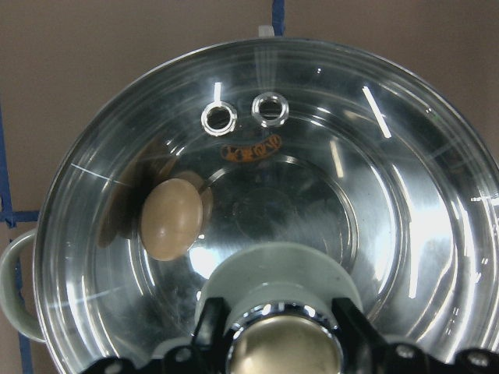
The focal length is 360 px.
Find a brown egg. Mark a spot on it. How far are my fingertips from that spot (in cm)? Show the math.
Where the fingertips would meet: pixel (278, 319), depth ≈ 16.0 cm
Brown egg: pixel (172, 209), depth ≈ 23.9 cm
Ahead = object depth - fingertip depth = 23.9 - 16.0 = 7.9 cm
Right of the fingertips ≈ -6.5 cm
Down from the fingertips ≈ -4.3 cm
Distance = √(ahead² + right² + down²) = √(7.9² + (-6.5)² + (-4.3)²) = 11.1 cm
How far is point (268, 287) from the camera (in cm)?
14.0
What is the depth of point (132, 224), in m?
0.233
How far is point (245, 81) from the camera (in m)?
0.201
